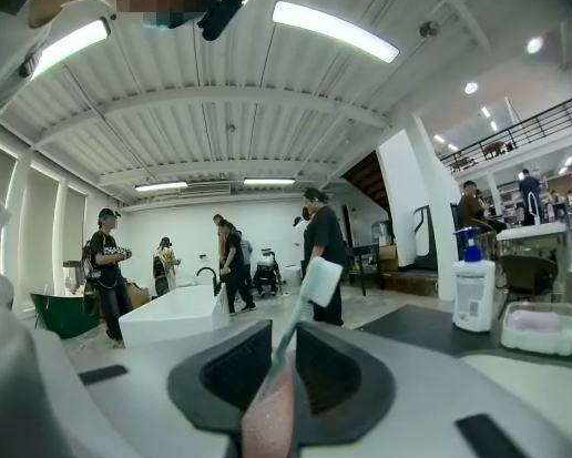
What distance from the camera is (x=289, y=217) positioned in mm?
4157

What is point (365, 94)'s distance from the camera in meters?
1.750

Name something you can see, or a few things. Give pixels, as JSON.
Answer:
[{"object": "toothbrush", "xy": [320, 281]}]

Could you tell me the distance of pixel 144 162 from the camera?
7.786 ft

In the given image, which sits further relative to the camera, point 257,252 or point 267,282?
point 257,252

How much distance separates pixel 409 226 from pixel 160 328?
3.274m

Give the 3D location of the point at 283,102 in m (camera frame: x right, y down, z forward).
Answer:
(-0.029, -1.450, 1.687)

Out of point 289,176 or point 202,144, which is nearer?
point 202,144

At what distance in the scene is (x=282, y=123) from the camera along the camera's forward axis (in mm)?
2273

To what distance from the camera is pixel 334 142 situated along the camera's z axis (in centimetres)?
280.9

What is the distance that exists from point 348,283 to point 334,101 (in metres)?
3.180

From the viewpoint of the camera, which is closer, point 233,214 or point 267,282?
point 267,282

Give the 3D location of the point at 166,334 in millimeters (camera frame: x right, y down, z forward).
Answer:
(-758, 656, 807)

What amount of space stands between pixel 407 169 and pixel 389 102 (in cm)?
107.2

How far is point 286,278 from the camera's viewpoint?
3.831 meters

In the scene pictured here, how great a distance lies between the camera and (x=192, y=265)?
3.644 metres

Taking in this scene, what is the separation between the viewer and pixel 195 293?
1.550 metres

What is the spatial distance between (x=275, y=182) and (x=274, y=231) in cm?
121.2
